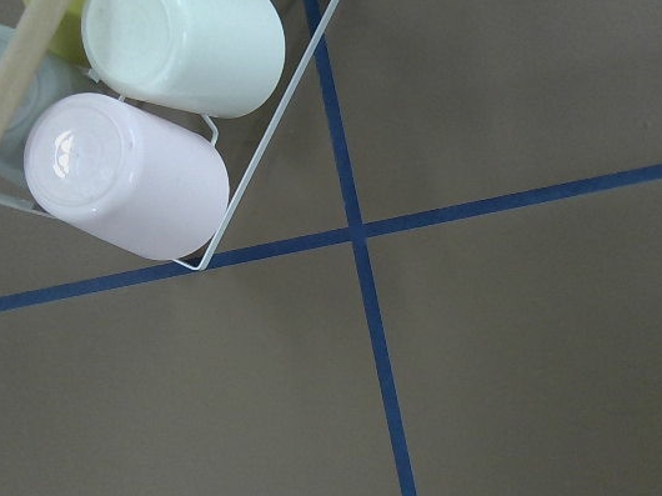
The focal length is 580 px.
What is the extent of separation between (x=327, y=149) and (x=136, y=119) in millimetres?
174

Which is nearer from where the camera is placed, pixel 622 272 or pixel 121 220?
pixel 121 220

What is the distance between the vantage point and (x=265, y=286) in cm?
40.4

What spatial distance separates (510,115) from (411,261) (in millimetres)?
120

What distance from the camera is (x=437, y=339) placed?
0.40m

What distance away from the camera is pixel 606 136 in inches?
15.62

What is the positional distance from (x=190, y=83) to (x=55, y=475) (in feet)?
0.99

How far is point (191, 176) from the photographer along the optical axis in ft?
0.94

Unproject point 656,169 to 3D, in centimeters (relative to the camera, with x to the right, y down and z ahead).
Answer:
(21.9, -5.3, 39.3)

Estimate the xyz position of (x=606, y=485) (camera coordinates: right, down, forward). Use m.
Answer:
(0.184, 0.158, 0.381)

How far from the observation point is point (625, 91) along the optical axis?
39.8 centimetres

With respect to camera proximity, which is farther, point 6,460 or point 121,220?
point 6,460

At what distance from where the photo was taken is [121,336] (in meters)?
0.41

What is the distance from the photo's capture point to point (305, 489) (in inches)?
15.45

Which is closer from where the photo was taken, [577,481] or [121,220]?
[121,220]

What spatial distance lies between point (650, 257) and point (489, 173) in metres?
0.12

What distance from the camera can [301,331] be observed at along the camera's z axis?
400 millimetres

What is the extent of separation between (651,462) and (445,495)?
0.453 ft

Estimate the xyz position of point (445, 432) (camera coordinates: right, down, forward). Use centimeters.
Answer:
(7.8, 12.5, 39.0)

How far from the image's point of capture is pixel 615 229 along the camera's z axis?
0.39 meters

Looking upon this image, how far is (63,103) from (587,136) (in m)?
0.32
